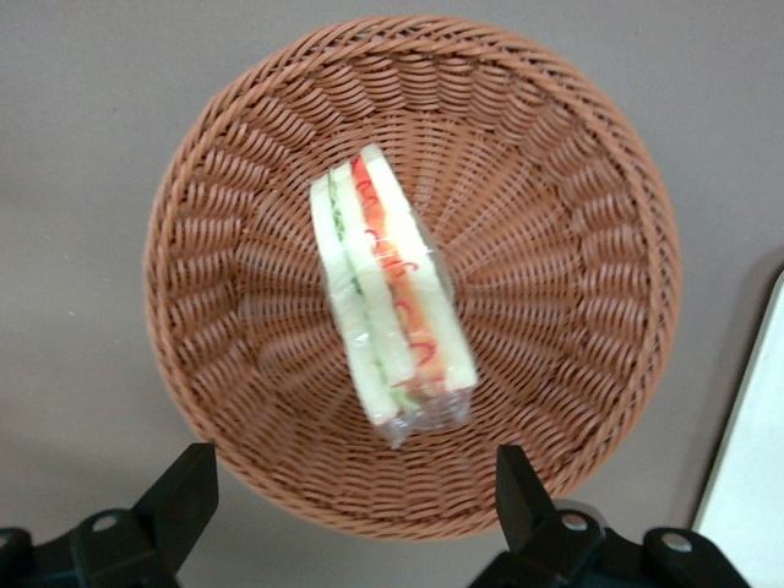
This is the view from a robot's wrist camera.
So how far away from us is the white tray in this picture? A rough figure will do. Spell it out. Three hundred thirty-six millimetres
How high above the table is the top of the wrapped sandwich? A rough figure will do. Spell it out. One hundred thirty-two millimetres
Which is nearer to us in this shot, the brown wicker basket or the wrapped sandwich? The wrapped sandwich
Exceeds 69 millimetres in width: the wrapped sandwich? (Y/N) N
